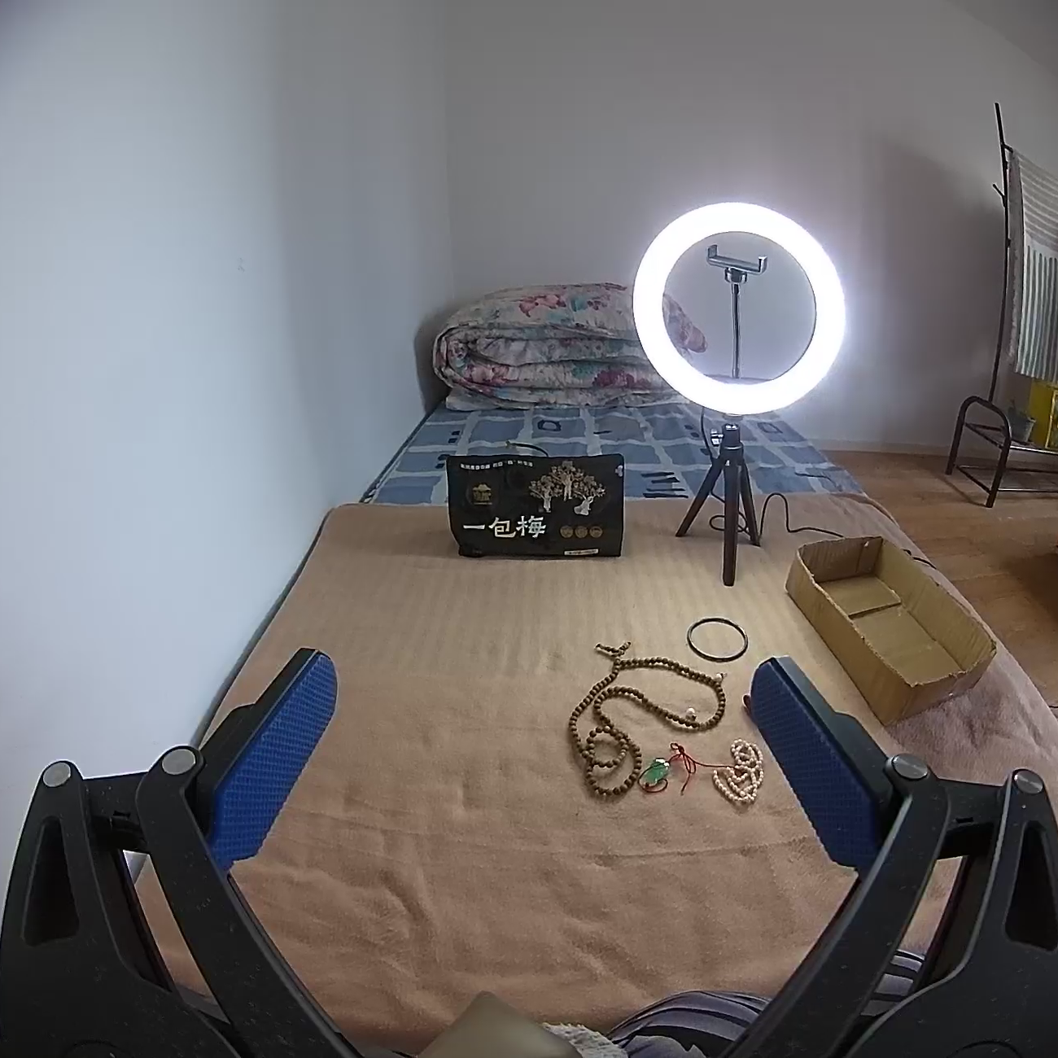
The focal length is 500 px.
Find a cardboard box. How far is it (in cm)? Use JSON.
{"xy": [909, 644], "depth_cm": 46.8}
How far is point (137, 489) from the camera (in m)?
0.35
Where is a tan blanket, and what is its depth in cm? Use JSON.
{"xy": [439, 857], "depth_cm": 32.0}
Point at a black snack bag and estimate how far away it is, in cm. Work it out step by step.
Location: (511, 504)
Edges: (448, 505), (622, 505)
Span in the image = 622 - 448 = 174 px
Actual span ≈ 23.6 cm
Distance = focal length · actual span / span in the image = 500 · 23.6 / 174 = 67.8 cm
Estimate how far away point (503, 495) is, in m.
0.67
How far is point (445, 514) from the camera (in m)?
0.81
